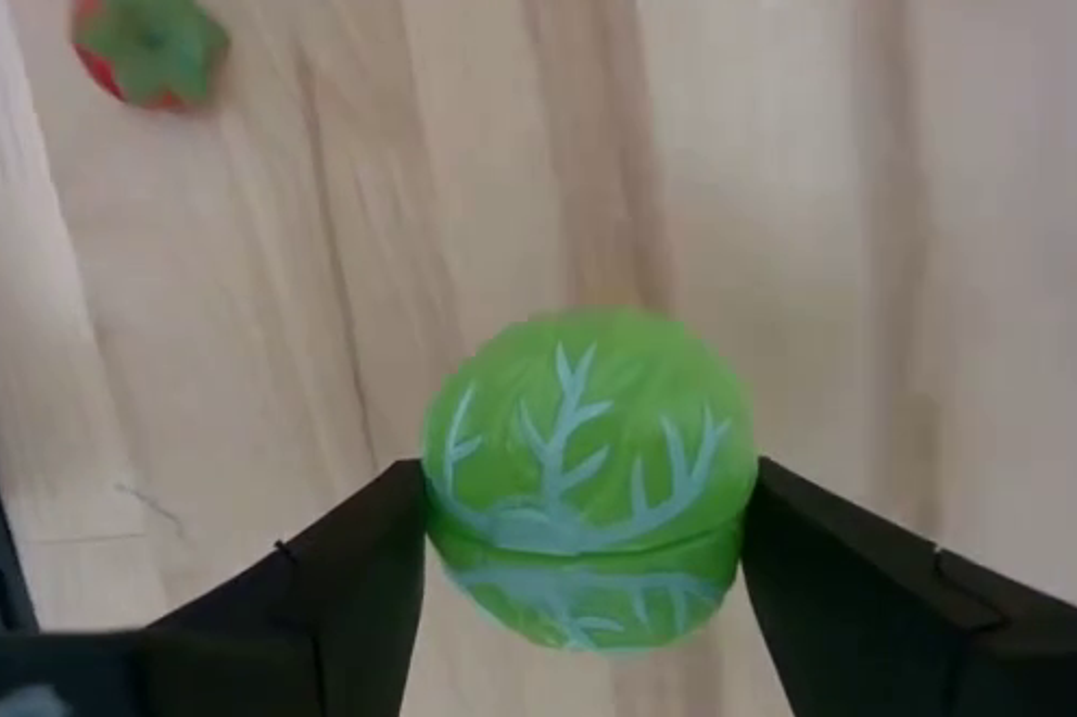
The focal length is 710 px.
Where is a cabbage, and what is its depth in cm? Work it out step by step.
Position in the image: (589, 474)
Endpoints: (589, 309), (589, 650)
Size in the image = 650 - 309 = 341 px
Physical size ≈ 4.7 cm
Depth = focal length × physical size / size in the image = 710 × 4.7 / 341 = 9.8 cm
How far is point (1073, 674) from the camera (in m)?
0.047
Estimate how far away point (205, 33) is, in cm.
14.5
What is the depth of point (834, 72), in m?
0.129
